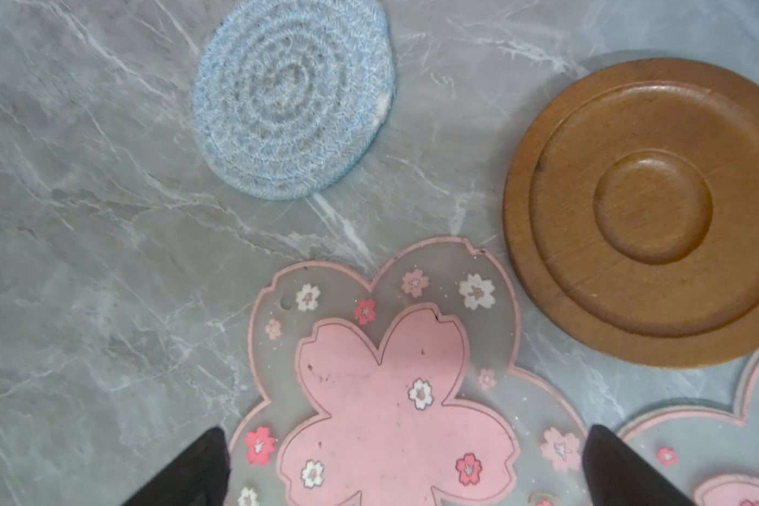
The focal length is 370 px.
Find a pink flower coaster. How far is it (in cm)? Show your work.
Position in the image: (399, 425)
Endpoints: (255, 408), (565, 401)
Span in the image = √((565 - 255)² + (408 - 401)²) = 310 px
Actual span ≈ 13.2 cm
Distance = focal length × actual span / span in the image = 370 × 13.2 / 310 = 15.8 cm
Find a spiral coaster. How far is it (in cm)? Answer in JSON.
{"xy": [294, 83], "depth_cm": 17.8}
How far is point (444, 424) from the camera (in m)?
0.149
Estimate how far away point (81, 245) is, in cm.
19.3
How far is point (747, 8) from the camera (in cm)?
14.8
